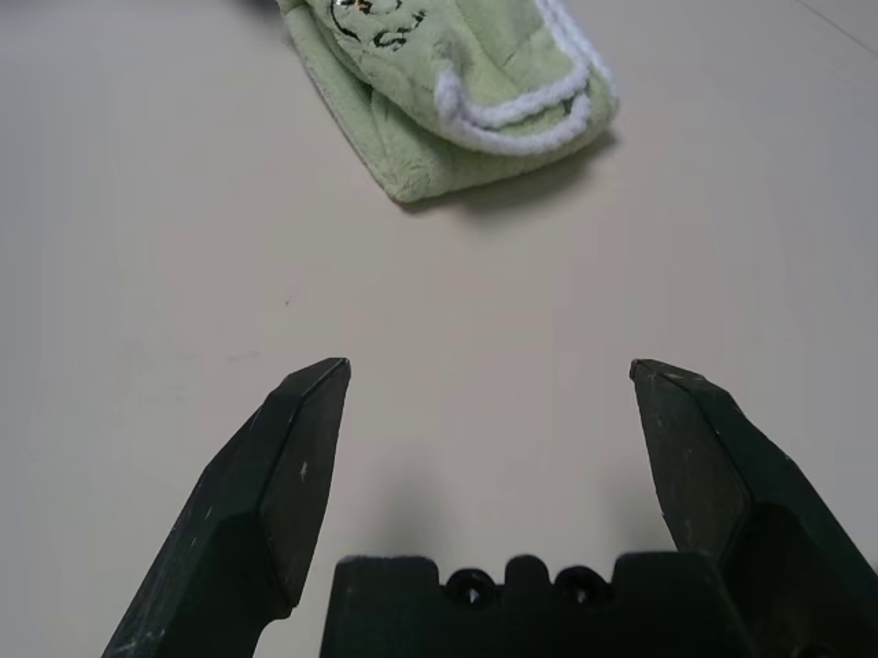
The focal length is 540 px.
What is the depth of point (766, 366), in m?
0.21
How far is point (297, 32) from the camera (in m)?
0.28
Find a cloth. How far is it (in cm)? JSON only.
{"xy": [453, 95], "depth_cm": 20.4}
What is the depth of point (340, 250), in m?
0.21
